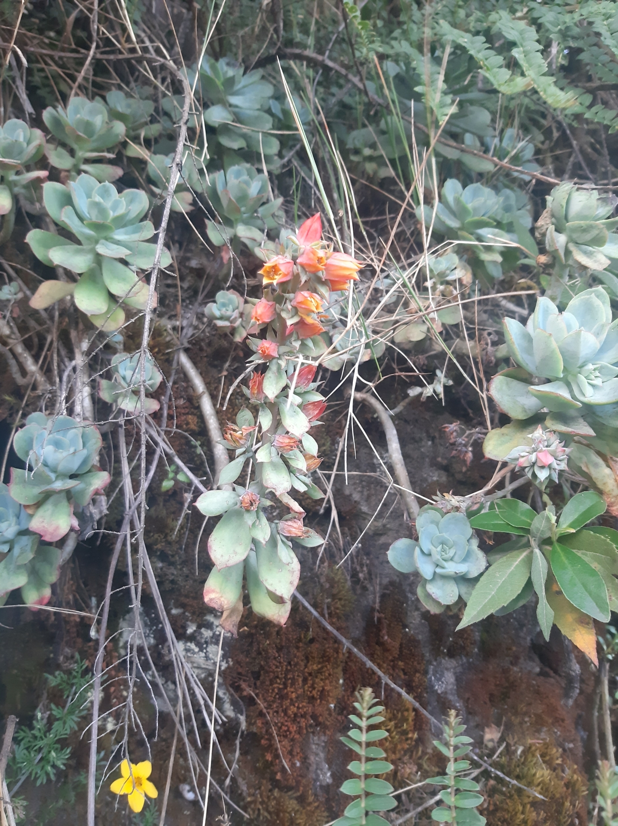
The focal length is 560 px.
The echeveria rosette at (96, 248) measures 5.6 in across.
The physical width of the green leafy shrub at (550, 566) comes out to 4.9 in.
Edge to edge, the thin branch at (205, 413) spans 0.5 in.
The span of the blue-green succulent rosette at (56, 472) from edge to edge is 3.2 in.
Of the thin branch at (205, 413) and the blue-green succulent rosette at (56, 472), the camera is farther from the thin branch.
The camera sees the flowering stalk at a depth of 15.8 in.
